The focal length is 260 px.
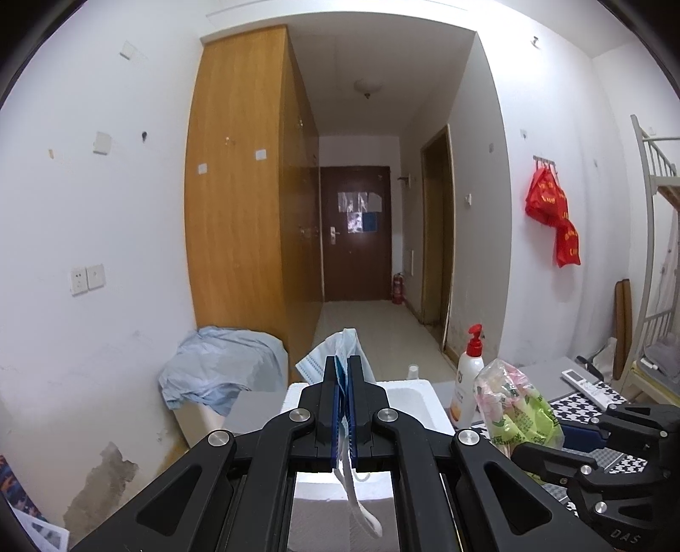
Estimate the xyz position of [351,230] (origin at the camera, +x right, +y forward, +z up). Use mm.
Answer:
(142, 3787, 955)

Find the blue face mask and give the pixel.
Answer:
[340, 361]

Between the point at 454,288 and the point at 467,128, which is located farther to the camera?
the point at 454,288

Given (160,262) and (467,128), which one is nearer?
(160,262)

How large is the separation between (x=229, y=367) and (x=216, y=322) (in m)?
0.451

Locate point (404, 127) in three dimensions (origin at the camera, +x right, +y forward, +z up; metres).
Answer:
(0.869, 3.014, 2.327)

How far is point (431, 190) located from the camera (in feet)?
8.392

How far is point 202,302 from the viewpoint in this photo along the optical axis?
4.637ft

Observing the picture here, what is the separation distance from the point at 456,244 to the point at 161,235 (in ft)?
6.799

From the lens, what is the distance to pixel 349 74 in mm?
1732

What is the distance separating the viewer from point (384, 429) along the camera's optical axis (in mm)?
73

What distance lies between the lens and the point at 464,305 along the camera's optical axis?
187.7cm

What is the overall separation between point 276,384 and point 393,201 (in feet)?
10.571

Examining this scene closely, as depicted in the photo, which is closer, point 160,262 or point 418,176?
point 160,262

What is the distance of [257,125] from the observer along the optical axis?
1159 millimetres

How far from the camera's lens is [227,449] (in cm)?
6.1

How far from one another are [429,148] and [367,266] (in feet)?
6.642

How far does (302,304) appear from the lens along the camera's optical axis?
2.052 meters
